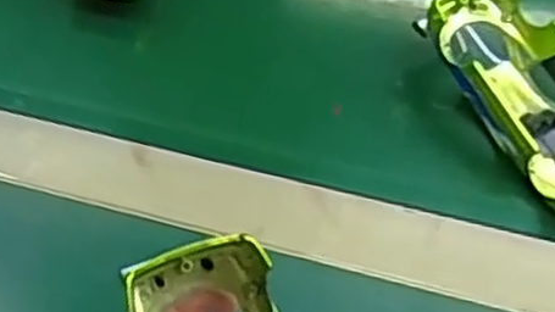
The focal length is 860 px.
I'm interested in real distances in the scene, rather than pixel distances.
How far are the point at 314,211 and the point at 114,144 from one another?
0.104 meters

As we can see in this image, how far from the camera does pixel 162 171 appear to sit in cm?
43.0

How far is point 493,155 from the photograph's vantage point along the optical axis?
0.465 m

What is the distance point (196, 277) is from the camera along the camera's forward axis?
0.316 m

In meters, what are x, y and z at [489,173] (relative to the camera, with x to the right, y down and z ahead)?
(0.106, 0.009, 0.466)

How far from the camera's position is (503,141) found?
46.1 cm

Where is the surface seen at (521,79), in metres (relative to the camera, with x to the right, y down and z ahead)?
(0.125, -0.040, 0.479)

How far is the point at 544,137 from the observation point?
0.466 meters

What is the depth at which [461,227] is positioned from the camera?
429 mm

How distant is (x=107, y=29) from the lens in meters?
0.520

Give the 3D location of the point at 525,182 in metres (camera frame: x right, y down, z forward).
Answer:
(0.120, 0.013, 0.454)

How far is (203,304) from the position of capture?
0.322 m

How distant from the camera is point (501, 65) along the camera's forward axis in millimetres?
479
